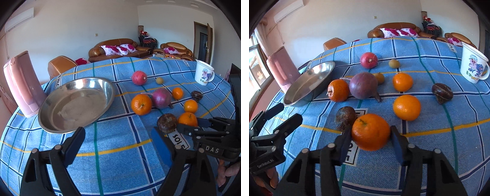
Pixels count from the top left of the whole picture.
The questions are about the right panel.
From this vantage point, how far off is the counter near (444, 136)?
Estimated at 9.3 centimeters.
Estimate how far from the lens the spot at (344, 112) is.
About 13.1 centimeters from the camera.
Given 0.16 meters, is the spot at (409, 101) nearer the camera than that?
Yes.
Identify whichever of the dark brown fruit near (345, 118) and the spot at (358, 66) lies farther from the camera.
The spot at (358, 66) is further away.
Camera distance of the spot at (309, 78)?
About 32.7 centimeters.
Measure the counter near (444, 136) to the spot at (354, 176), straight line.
Best guess: 13.4 centimeters.
